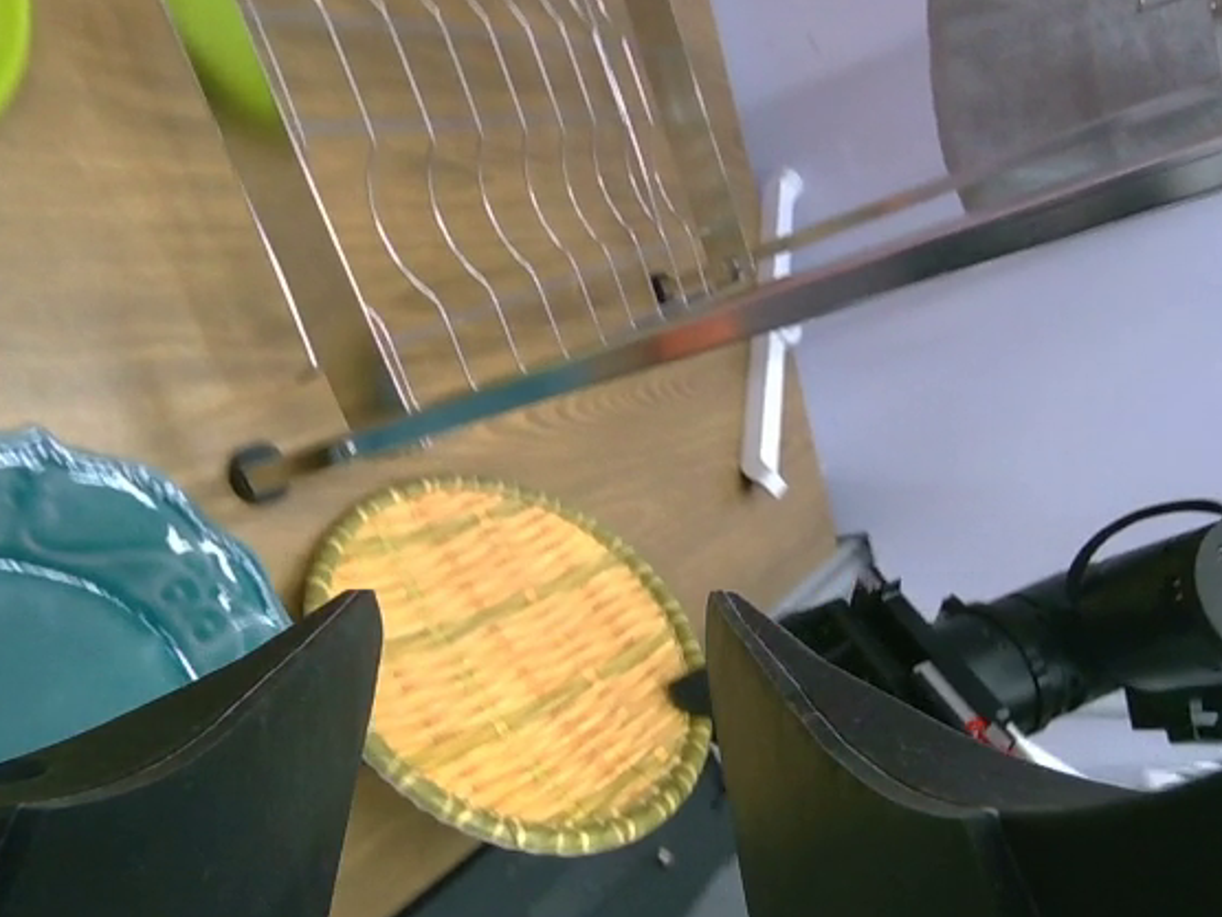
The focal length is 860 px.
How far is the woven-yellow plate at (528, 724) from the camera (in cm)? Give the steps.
True span ≈ 16.9 cm
Opposite edges: (444, 481), (591, 851)
Span in pixels = √((591 − 444)² + (851 − 481)²) = 398 px
Distance from the camera = focal length × true span ÷ span in pixels = 860 × 16.9 ÷ 398 = 36.5 cm
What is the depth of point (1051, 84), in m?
0.501
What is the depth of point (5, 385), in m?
0.260
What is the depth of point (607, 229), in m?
0.578
